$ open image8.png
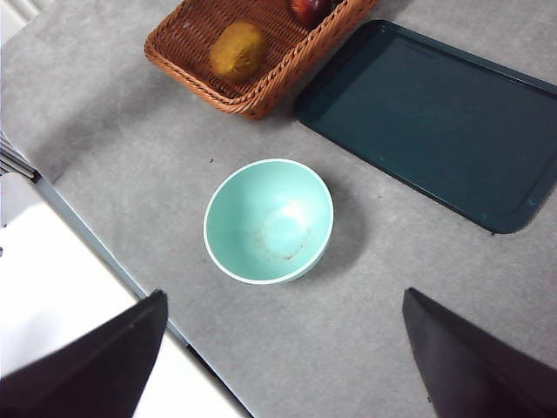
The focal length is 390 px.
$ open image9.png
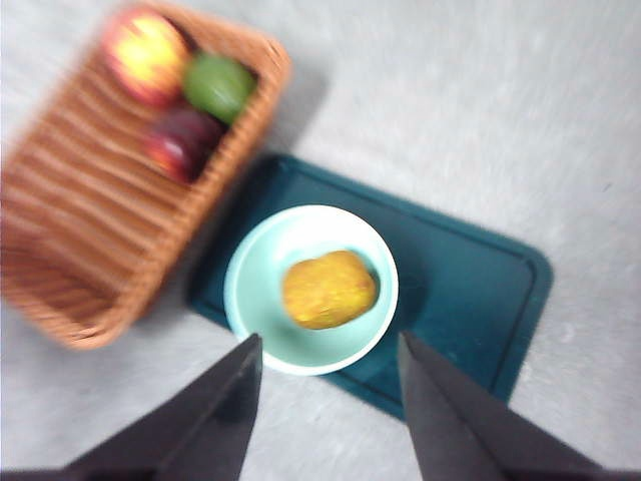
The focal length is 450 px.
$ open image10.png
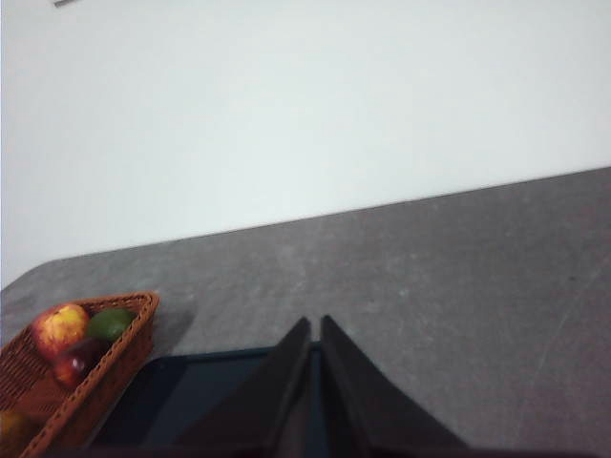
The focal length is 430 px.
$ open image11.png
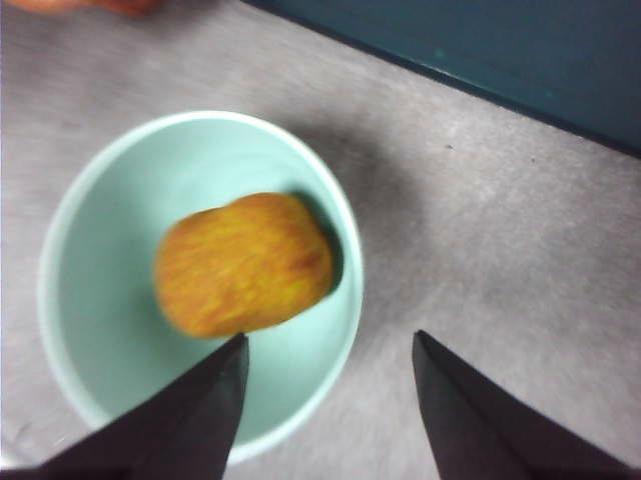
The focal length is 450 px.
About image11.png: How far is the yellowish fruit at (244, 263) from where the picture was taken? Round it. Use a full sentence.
In camera coordinates, the yellowish fruit at (244, 263) has a depth of 16 cm.

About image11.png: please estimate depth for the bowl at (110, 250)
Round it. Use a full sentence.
Looking through the camera, the bowl at (110, 250) is about 19 cm away.

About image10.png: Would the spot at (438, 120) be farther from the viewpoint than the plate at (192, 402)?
Yes.

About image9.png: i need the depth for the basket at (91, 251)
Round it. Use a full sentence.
Seen from the camera, the basket at (91, 251) lies at a depth of 41 cm.

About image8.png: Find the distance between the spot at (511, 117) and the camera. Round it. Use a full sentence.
The depth of the spot at (511, 117) is 38 cm.

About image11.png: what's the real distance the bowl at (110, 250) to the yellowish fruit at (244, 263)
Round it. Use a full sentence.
Between the bowl at (110, 250) and the yellowish fruit at (244, 263), the distance is 7 cm.

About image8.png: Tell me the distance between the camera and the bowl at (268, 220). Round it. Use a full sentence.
The bowl at (268, 220) is at a depth of 40 cm.

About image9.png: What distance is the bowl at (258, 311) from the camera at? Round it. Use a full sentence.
Seen from the camera, the bowl at (258, 311) lies at a depth of 34 cm.

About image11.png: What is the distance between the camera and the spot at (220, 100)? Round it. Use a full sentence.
The camera is separated from the spot at (220, 100) by 22 cm.

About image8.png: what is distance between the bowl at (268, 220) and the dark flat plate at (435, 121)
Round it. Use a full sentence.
The distance of the bowl at (268, 220) from the dark flat plate at (435, 121) is about 20 cm.

